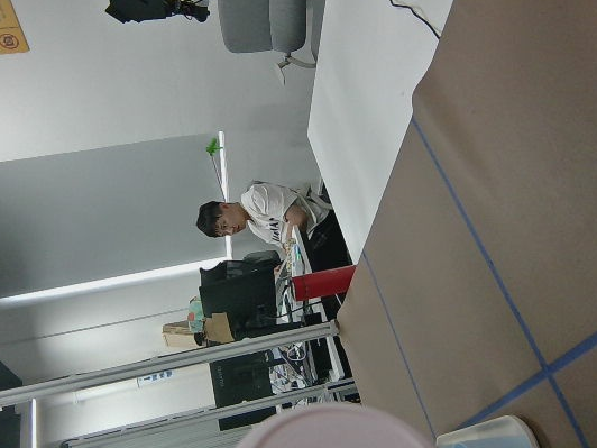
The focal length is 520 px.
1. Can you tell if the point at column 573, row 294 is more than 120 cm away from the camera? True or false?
false
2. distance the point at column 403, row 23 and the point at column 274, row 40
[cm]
around 176.9 cm
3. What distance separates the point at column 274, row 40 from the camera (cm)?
around 263.6 cm
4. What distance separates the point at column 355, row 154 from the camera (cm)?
around 137.2 cm
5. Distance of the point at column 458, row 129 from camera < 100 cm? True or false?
true
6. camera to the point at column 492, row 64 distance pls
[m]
around 0.578 m
